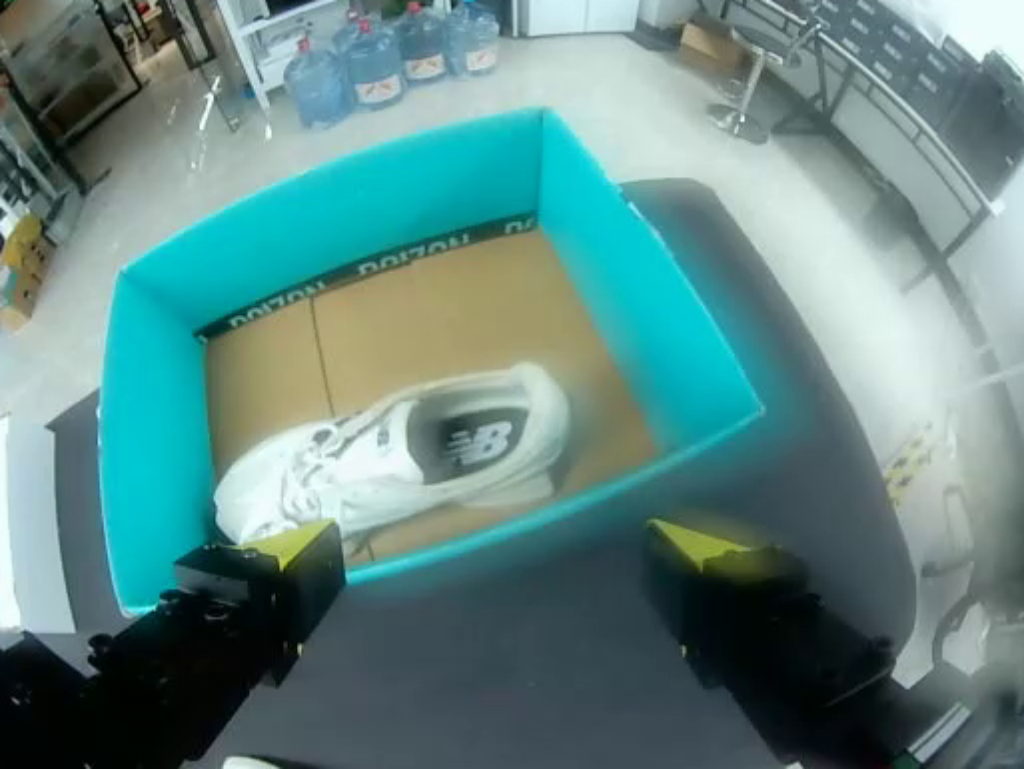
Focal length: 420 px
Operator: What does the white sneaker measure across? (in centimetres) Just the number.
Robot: 7
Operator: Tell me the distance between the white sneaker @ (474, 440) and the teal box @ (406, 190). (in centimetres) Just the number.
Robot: 22
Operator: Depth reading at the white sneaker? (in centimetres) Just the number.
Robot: 29
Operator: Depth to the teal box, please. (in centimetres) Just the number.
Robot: 33
